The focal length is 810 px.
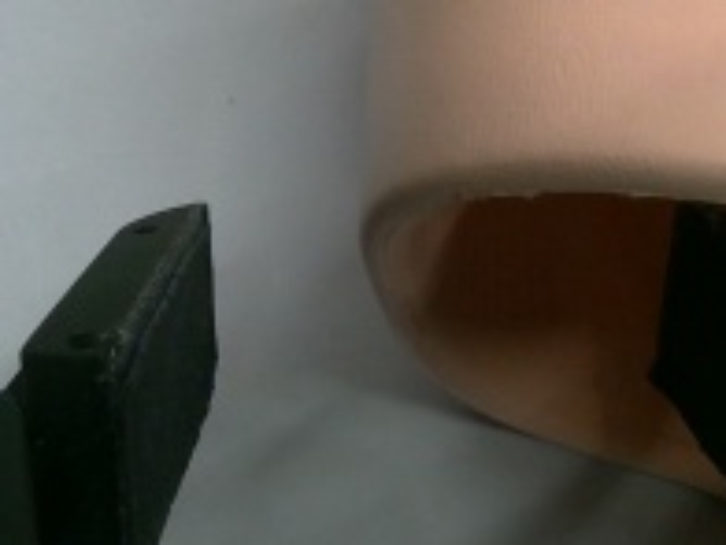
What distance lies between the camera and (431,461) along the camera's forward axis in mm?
127

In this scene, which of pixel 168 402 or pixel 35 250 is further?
pixel 35 250

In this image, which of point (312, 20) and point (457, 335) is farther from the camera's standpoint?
point (312, 20)

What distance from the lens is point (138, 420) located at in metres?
0.072

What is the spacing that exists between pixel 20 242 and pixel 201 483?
0.053 metres

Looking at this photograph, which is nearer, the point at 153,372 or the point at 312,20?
the point at 153,372

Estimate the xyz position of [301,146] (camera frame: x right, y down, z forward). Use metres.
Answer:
(-0.012, -0.025, 0.158)

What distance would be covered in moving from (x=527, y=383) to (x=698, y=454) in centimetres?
2.9

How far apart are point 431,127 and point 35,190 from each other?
4.06 inches

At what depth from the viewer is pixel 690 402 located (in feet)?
0.302

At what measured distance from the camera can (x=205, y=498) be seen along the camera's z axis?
11.9 centimetres

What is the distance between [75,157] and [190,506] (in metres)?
0.069

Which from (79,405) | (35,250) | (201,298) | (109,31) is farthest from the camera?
(109,31)

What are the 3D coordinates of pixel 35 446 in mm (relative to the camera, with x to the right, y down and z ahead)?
(-28, 15, 69)

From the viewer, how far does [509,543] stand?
0.400 feet

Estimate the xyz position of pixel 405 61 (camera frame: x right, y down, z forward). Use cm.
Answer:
(0.4, -1.8, 6.9)

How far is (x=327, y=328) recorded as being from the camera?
0.137 m

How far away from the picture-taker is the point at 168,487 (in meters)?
0.083

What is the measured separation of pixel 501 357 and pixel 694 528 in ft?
0.134

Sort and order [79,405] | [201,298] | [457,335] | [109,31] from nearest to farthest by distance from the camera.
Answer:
[79,405] < [201,298] < [457,335] < [109,31]

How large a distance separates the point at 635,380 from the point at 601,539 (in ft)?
0.086

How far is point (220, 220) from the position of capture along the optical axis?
14.6 cm

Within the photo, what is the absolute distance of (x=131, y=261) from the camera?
0.277ft
